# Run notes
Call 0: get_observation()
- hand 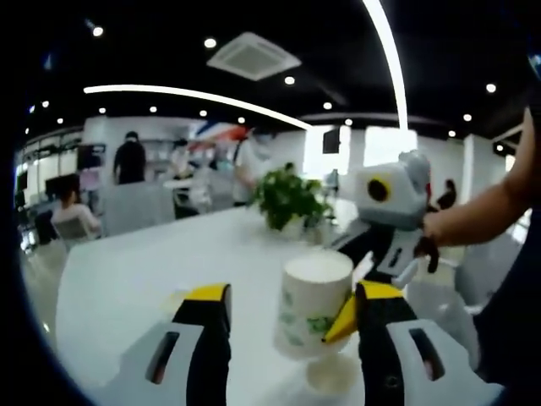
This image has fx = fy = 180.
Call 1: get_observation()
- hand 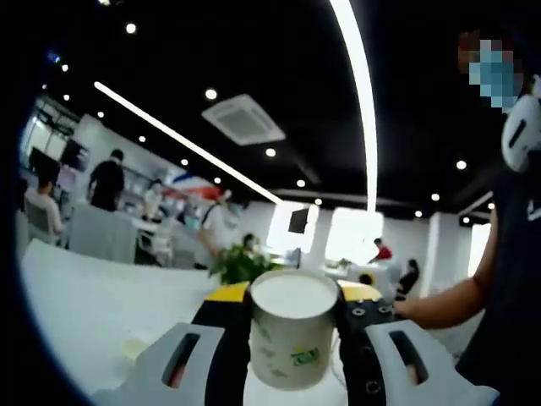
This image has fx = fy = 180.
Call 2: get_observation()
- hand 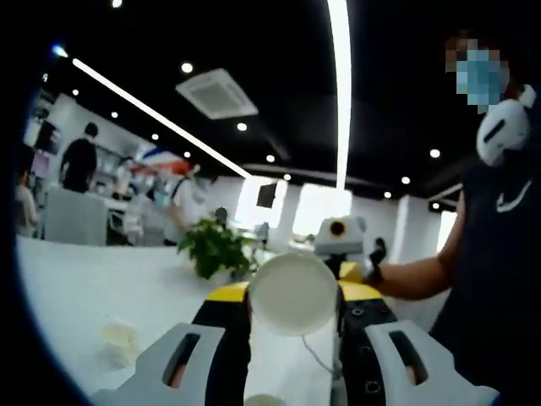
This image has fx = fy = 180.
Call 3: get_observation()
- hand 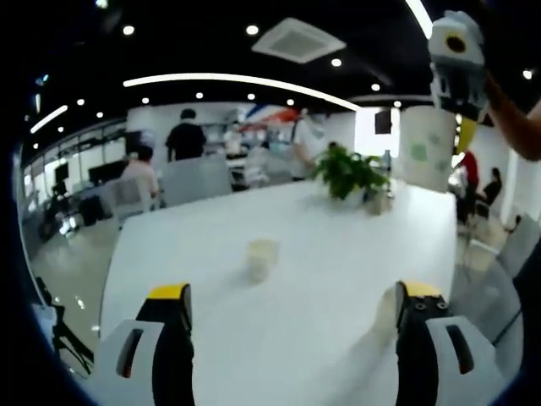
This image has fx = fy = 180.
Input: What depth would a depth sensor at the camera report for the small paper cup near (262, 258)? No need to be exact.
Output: roughly 374 mm
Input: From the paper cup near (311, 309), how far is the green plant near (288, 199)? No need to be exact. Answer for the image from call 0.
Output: roughly 631 mm
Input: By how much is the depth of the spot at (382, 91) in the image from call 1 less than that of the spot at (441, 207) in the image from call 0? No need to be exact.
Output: 452 mm
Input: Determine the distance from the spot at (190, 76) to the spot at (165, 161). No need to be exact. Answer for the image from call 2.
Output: roughly 3941 mm
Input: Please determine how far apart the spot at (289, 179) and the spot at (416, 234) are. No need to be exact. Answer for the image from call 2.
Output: roughly 4340 mm
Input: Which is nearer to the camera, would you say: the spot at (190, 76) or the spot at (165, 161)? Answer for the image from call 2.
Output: the spot at (190, 76)
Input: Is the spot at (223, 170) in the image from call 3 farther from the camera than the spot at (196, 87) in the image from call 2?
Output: no
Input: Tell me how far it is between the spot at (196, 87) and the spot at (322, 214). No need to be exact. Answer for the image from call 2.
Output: roughly 4867 mm
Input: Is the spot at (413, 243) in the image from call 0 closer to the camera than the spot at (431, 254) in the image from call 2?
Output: yes
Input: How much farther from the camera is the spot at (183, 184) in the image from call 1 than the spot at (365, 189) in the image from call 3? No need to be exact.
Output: 4012 mm
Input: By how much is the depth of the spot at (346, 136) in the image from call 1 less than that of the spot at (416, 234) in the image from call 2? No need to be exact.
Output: 1660 mm
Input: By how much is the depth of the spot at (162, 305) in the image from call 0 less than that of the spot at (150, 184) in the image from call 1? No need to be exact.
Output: 3476 mm
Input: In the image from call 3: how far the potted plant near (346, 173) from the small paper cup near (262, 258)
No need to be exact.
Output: roughly 542 mm
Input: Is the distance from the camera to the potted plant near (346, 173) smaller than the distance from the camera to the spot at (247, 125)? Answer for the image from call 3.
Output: yes
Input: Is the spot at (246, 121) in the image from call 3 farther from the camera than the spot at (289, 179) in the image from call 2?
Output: no
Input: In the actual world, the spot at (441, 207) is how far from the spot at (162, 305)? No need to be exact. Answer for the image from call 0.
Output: roughly 3019 mm
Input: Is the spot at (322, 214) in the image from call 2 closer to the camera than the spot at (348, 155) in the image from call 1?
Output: no
